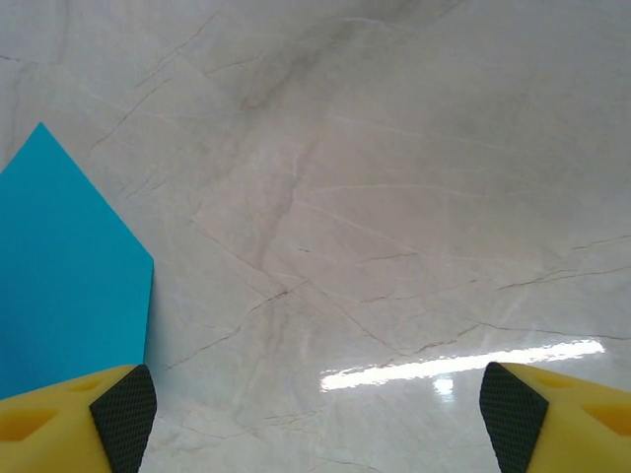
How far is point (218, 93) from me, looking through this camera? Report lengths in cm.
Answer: 16.5 cm
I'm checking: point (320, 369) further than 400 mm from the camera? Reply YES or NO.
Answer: NO
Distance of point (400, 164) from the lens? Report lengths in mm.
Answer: 144 mm
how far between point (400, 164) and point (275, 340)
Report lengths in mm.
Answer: 102 mm
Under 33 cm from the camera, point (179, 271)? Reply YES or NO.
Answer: YES
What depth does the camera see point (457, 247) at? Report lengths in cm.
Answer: 14.4 cm
